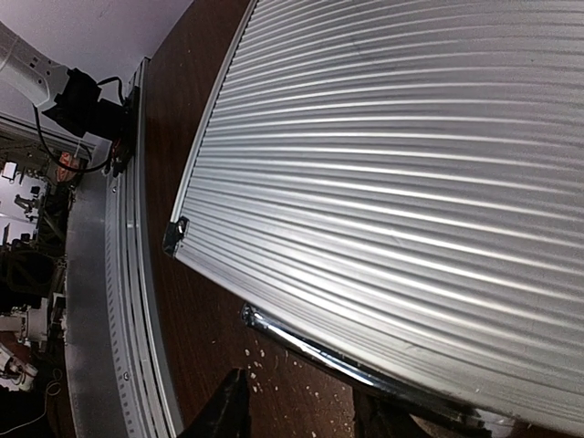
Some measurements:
What depth does the camera see point [63, 36] at? -> 17.6 inches
How far does the camera sit from the chrome handle seen at [330, 357]? -> 2.8 inches
what is the distance from camera to point [175, 286] minus the distance to point [323, 208] -> 6.4 inches
Point [73, 328] further away than point [385, 136]? -> yes
Say the depth of point [232, 423]. -> 2.7 inches
Range to point [372, 380]? -> 2.5 inches
